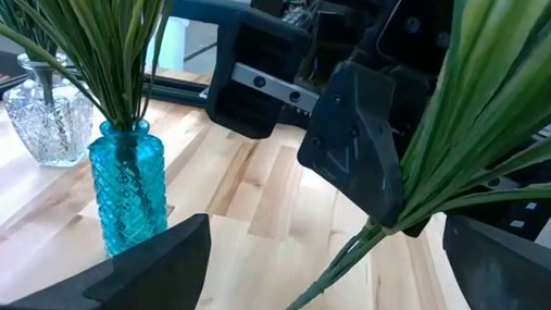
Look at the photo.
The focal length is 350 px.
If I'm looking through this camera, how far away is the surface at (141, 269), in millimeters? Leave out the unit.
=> 70
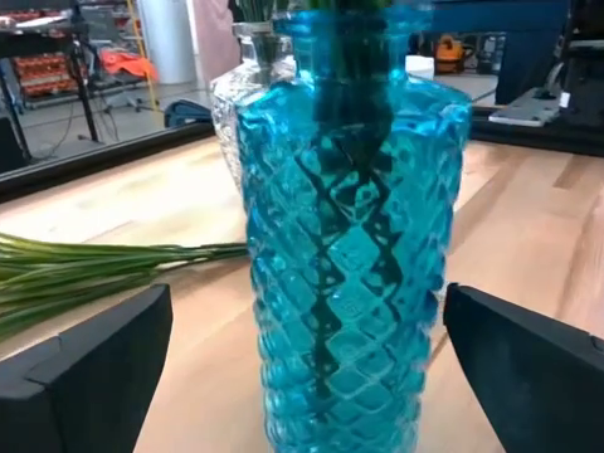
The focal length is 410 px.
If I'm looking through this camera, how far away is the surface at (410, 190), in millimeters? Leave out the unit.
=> 81
